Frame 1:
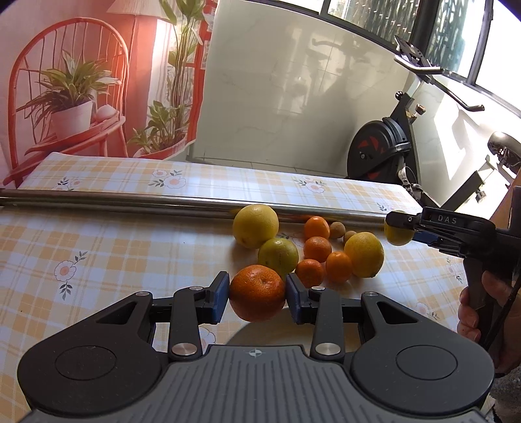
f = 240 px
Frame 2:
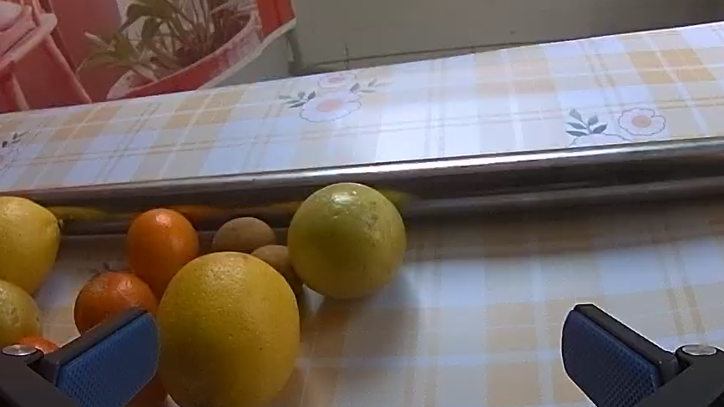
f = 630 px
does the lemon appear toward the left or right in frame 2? left
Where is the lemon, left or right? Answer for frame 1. right
